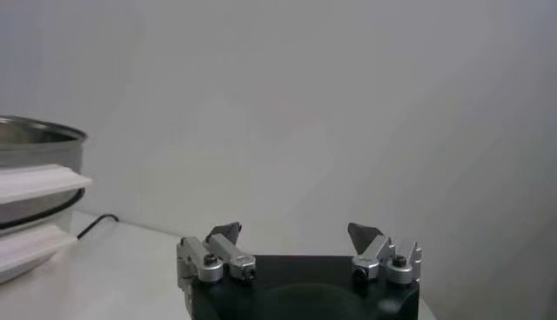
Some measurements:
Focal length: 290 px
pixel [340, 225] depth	57.4 cm
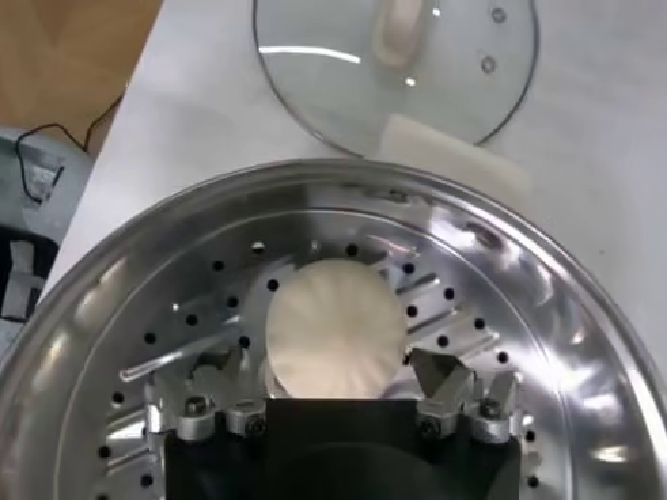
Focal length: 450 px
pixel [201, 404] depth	14.9 cm
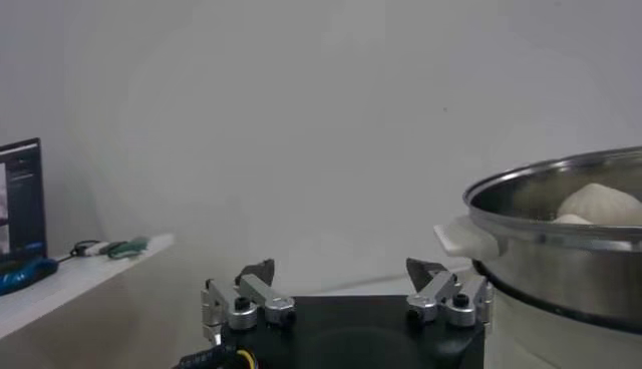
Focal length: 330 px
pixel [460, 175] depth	66.9 cm
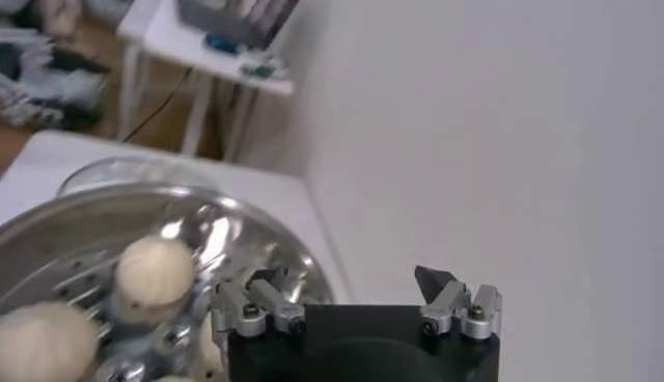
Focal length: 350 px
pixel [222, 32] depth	87.9 cm
